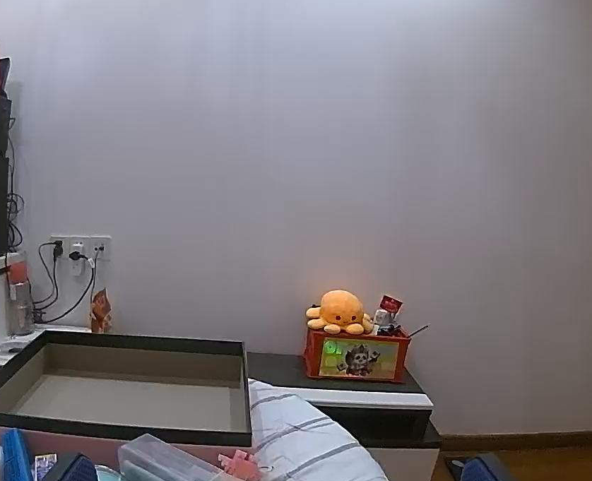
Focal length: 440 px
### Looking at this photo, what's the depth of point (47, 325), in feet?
About 4.7 feet from the camera.

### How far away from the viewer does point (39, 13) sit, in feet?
Approximately 4.5 feet.

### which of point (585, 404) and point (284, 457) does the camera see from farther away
Point (585, 404), by depth.

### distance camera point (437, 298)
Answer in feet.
5.2 feet.

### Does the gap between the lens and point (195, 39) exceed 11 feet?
No.

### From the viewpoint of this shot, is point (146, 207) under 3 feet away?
No.

